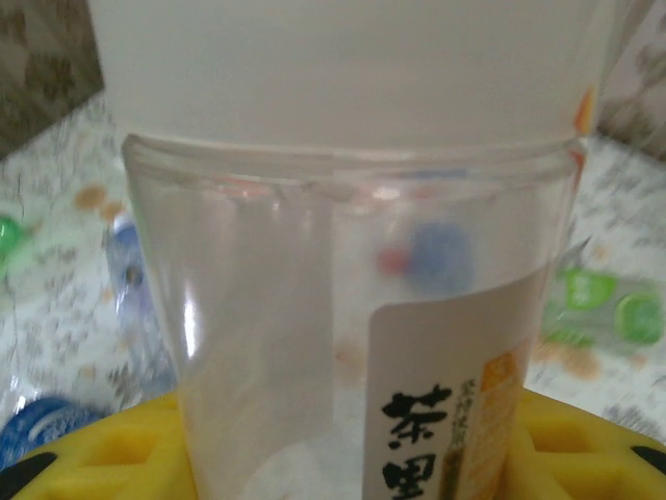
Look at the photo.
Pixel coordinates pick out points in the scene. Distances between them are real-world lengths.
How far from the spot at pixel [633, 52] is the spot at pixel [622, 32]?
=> ~24 mm
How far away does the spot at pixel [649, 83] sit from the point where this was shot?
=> ~414 mm
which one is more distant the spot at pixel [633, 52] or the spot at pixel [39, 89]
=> the spot at pixel [39, 89]
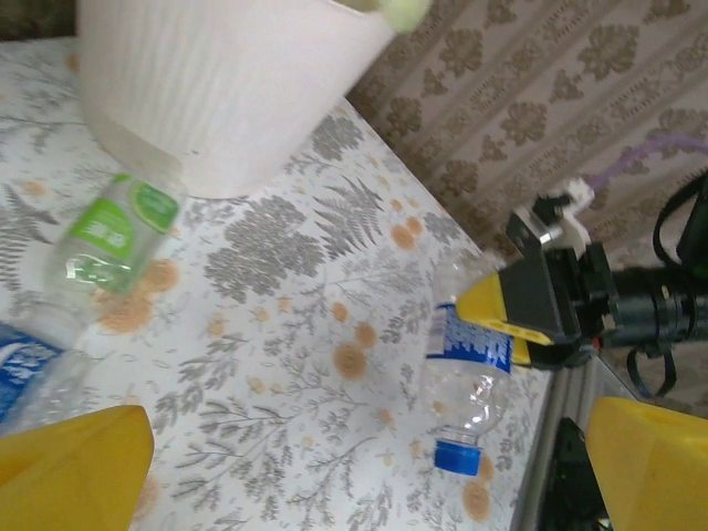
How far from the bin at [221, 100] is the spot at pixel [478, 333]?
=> ~259 mm
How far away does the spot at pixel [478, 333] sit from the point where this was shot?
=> ~298 mm
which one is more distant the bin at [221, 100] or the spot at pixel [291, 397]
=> the spot at pixel [291, 397]
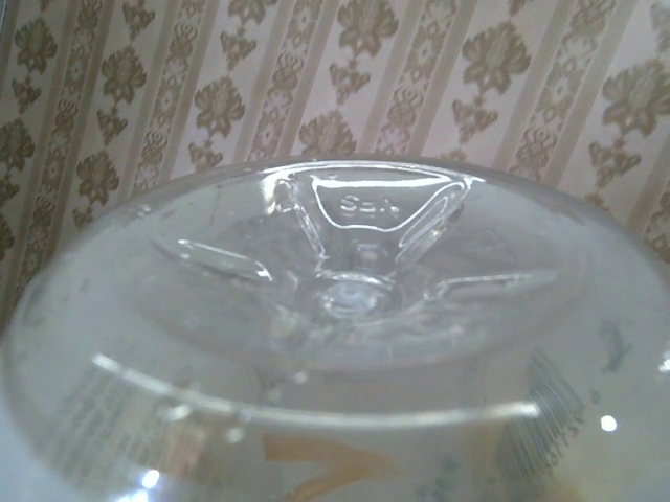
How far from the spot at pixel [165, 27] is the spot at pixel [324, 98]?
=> ~225 mm
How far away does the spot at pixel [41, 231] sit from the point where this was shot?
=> ~561 mm
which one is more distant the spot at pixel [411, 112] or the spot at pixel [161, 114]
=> the spot at pixel [161, 114]
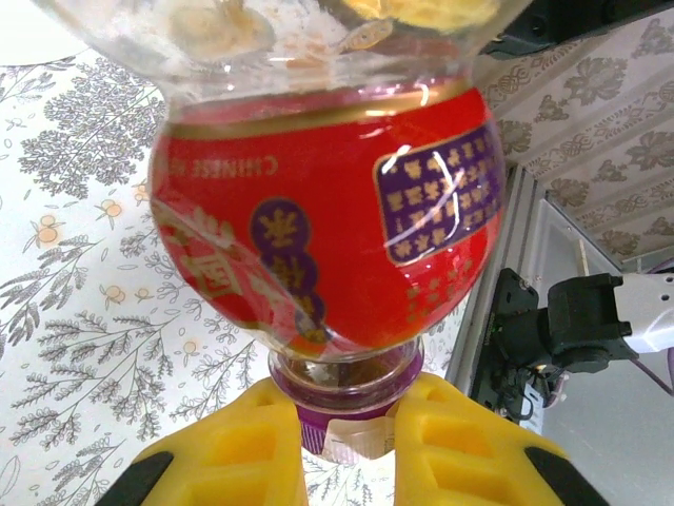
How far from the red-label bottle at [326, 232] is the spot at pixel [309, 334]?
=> ~18 mm
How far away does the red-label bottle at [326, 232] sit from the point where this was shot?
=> ~59 mm
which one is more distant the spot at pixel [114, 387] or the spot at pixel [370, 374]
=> the spot at pixel [114, 387]
